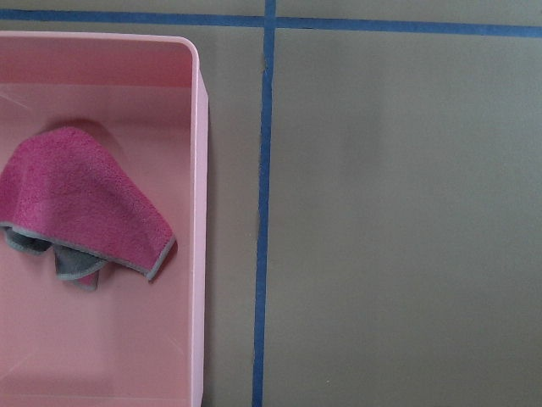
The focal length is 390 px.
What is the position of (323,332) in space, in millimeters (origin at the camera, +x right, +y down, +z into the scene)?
(51, 129, 388)

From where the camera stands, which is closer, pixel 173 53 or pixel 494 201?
pixel 173 53

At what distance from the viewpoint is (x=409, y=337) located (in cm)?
38.9

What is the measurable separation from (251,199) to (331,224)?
0.268 feet

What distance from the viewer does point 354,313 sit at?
1.271 feet

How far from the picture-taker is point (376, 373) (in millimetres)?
390

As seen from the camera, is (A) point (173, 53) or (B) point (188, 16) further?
(B) point (188, 16)

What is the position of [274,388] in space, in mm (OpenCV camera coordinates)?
(3, 186, 390)

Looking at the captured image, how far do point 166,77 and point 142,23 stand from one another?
0.07 metres

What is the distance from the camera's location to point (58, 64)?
324 millimetres

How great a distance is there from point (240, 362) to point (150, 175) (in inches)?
8.08

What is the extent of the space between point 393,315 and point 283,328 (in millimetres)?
110

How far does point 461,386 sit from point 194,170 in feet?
1.11

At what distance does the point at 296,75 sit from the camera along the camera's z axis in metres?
0.38

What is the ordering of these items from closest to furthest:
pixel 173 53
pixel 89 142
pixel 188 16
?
1. pixel 173 53
2. pixel 89 142
3. pixel 188 16

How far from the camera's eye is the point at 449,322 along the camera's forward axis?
38.8 cm

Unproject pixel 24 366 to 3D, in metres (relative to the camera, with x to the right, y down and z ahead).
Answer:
(-0.244, 0.162, 0.384)

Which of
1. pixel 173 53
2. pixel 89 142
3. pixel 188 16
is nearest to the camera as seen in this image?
pixel 173 53

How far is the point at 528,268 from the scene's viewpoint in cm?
38.6

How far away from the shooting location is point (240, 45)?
374 mm

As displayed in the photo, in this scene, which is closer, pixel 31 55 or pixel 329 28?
pixel 31 55

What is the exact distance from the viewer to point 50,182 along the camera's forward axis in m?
0.33

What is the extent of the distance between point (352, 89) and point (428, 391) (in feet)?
1.01
